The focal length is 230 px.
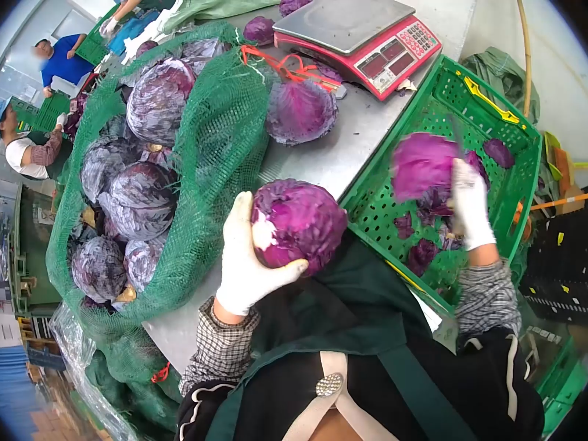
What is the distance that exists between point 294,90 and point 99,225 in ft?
1.68

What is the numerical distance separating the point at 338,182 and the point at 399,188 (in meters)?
0.11

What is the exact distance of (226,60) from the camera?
25.4cm

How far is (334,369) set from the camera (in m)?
0.19

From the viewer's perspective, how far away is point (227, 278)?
11.39 inches

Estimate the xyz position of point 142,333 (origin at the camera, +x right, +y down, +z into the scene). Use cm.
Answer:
(-46.8, 35.4, 52.1)

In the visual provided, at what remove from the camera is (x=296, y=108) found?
1.379 ft

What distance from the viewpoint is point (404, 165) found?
33.2 cm

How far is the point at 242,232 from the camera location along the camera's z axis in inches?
11.09

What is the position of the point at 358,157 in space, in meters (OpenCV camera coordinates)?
(0.120, -0.117, 0.396)

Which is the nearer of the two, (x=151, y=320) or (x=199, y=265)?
(x=199, y=265)

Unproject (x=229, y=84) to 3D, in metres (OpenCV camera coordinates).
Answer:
(-0.086, -0.186, 0.259)

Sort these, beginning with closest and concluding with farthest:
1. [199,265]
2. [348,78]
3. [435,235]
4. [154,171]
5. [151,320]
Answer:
[154,171], [199,265], [348,78], [151,320], [435,235]

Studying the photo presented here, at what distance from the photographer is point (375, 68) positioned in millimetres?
351

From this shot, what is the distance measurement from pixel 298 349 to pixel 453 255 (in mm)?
563

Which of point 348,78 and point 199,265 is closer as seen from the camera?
point 199,265

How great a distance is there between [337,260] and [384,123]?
0.29m

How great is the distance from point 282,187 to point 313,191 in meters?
0.04

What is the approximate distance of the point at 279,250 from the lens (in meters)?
0.28

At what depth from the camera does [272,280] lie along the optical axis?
0.27 meters

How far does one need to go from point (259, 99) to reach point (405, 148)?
9.15 inches

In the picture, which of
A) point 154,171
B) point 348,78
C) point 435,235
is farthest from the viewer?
point 435,235

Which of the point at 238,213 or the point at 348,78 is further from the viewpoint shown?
the point at 348,78
